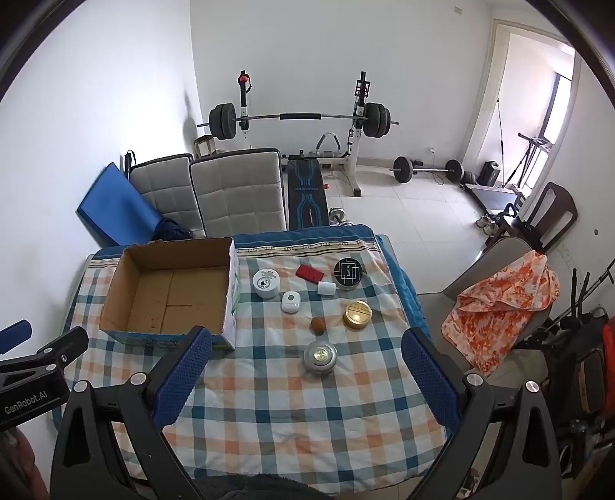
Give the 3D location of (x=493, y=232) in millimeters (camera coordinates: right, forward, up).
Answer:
(1842, 1763, 283)

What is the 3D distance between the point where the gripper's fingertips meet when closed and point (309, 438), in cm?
40.0

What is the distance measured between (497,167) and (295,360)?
3398mm

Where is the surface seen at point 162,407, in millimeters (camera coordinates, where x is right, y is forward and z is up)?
(-52, 63, -53)

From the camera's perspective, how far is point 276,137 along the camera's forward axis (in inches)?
81.61

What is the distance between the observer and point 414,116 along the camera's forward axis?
1953mm

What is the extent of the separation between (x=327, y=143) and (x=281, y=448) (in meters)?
2.368

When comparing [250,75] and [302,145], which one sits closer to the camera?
[250,75]

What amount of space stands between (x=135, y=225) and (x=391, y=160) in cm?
252.5

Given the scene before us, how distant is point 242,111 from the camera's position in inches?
64.06

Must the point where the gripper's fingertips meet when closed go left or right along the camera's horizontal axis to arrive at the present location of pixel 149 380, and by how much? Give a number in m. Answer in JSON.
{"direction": "left", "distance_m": 0.060}

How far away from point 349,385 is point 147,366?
18.86 inches

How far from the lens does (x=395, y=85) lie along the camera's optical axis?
1.684 m

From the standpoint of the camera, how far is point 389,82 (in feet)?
5.444

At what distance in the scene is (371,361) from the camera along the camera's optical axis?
18.91 inches

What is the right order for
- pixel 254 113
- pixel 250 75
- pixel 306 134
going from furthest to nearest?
pixel 306 134
pixel 254 113
pixel 250 75

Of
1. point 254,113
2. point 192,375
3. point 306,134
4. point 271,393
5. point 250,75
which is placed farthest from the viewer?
point 306,134

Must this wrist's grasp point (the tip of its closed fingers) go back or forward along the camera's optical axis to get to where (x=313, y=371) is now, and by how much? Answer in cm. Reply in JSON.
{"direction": "forward", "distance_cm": 34.1}

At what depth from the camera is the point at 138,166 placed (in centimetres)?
90.1

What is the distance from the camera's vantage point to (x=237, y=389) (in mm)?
437

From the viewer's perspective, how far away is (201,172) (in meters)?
0.875

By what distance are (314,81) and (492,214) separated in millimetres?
2250

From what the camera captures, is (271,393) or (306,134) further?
(306,134)

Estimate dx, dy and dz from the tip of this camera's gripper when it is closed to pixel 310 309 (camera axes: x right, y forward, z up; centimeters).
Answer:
(1.2, 43.7, -8.0)

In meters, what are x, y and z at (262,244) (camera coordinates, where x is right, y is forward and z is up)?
(-0.123, 0.682, 0.051)

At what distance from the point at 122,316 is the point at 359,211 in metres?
1.831

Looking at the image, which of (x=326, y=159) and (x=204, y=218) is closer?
(x=204, y=218)
